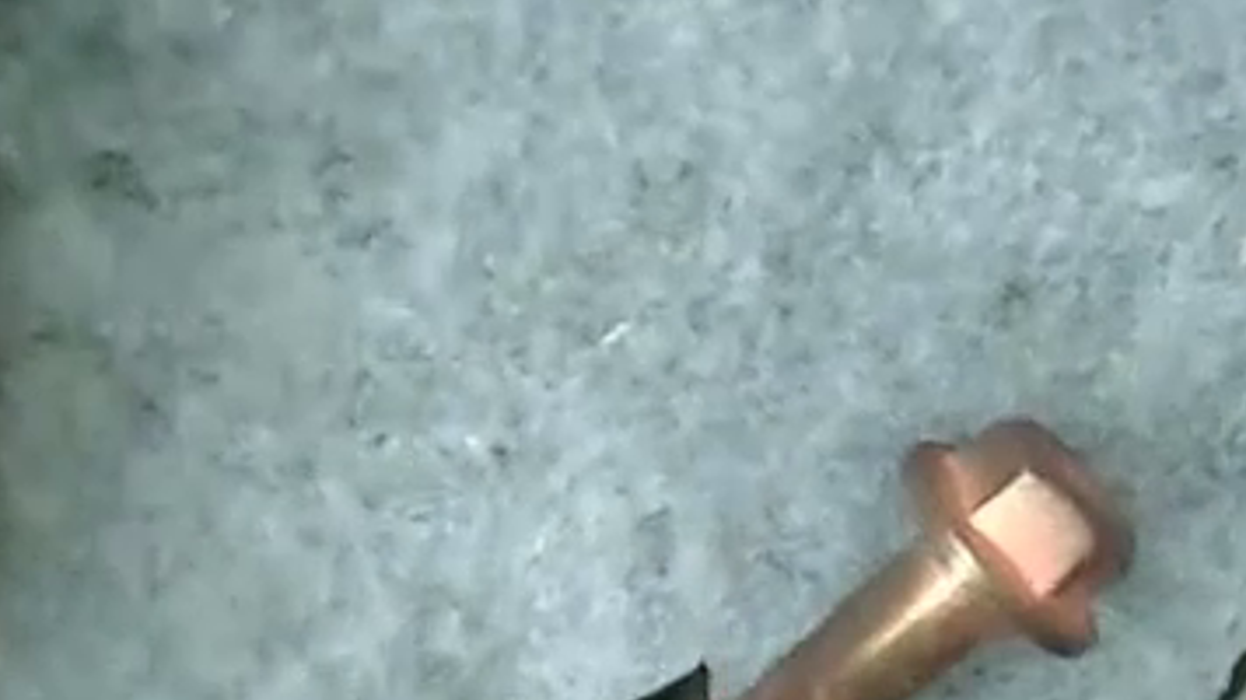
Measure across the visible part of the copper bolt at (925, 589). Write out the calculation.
Actual span ~ 3.6 cm
Endpoints: (736, 696), (1103, 491)
Span in pixels = sqrt((1103 - 736)**2 + (696 - 491)**2) = 420 px
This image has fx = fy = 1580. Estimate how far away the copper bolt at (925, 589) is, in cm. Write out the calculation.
Distance = focal length * actual span / span in pixels = 1580 * 3.6 / 420 = 13.5 cm
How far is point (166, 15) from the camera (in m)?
0.106
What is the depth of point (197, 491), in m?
0.122
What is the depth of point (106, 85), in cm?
10.8
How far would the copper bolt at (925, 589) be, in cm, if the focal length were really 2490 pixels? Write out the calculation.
Distance = focal length * actual span / span in pixels = 2490 * 3.6 / 420 = 21.3 cm
